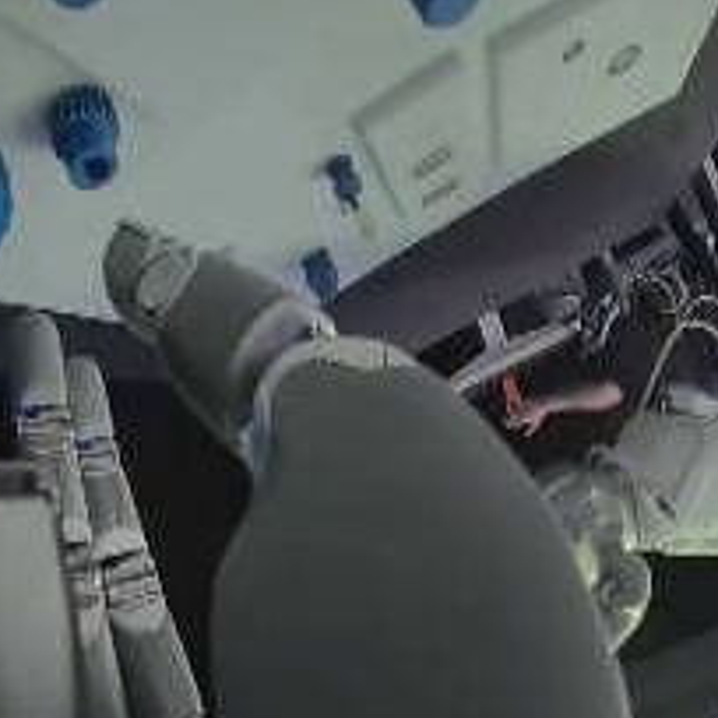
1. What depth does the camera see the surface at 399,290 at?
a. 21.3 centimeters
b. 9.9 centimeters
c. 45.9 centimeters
c
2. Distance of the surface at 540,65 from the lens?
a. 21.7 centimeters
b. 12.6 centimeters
a
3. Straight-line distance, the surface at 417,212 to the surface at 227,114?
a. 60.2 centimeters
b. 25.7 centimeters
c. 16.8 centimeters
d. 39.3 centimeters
c
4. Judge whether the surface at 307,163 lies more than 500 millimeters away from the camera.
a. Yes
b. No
b
